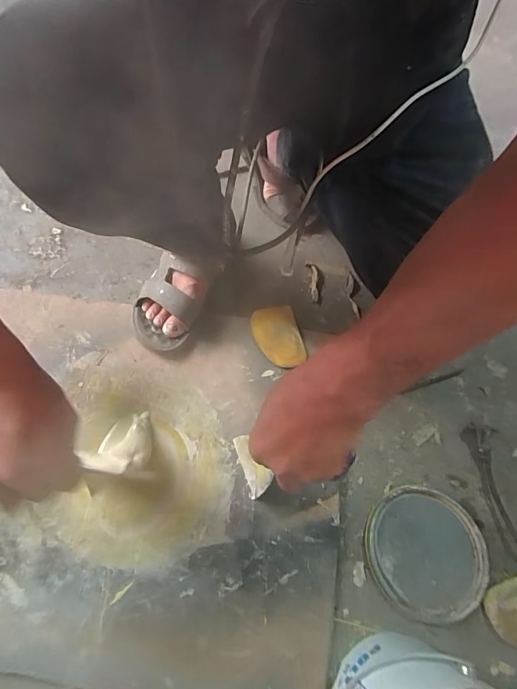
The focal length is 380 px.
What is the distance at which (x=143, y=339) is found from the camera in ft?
1.750

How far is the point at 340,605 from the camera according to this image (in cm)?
44.6

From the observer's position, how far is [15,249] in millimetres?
602

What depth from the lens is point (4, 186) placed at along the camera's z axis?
649mm

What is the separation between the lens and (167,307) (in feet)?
1.749

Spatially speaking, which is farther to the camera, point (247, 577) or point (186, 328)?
point (186, 328)

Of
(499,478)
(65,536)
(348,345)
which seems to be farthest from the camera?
(499,478)

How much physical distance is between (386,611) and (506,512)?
19.7 centimetres

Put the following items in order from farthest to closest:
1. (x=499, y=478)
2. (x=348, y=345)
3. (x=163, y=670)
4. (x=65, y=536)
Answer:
(x=499, y=478) → (x=65, y=536) → (x=163, y=670) → (x=348, y=345)

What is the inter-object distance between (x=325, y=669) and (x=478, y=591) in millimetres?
198

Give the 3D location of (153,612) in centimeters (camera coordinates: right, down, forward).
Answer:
(-11.5, 29.2, 42.0)

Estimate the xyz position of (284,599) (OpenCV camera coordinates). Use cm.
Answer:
(2.8, 28.7, 43.7)

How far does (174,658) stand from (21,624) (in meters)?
0.168

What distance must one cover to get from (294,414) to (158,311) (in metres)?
0.323

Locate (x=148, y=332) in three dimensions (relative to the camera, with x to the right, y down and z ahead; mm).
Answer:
(-158, -17, 540)

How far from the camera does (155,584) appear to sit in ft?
1.413

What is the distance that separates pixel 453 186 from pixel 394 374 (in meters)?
0.270

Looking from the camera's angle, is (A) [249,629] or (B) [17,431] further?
(A) [249,629]

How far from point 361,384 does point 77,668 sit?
0.426m

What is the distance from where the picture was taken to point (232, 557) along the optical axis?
449mm

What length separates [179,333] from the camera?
543 mm

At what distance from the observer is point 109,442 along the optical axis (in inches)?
19.12

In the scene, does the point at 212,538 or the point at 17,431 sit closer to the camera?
the point at 17,431
